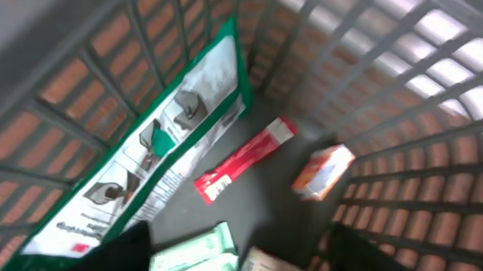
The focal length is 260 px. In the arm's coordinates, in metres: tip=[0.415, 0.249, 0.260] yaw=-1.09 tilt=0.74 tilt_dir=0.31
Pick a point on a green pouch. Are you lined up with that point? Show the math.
Green pouch: at (118, 198)
Spot straight below the gripper: (206, 221)
Error right in the image ≈ -0.082 m
Error up in the image ≈ 0.020 m
Image right, in the arm's axes = (cos(yaw), sin(yaw)) = (cos(-1.09), sin(-1.09)) = (0.462, -0.887)
Image up, in the arm's axes = (-sin(yaw), cos(yaw)) = (0.887, 0.462)
Move = error right × image right + error up × image up = -0.082 × (0.462, -0.887) + 0.020 × (0.887, 0.462) = (-0.020, 0.082) m
Target = tip + move = (0.415, 0.249) + (-0.020, 0.082) = (0.395, 0.331) m
Length of the move = √((-0.020)² + 0.082²) = 0.084 m
Lined up (within 0.02 m)? 0.084 ≥ 0.02, so no
